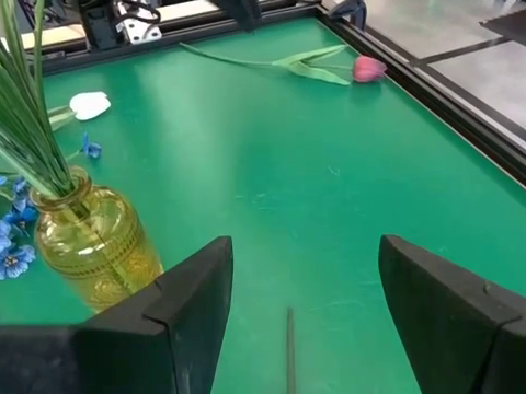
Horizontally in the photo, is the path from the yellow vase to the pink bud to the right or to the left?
Right.
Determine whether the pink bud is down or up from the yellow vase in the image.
Up.
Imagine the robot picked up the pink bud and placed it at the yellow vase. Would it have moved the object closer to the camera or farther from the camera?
Closer.
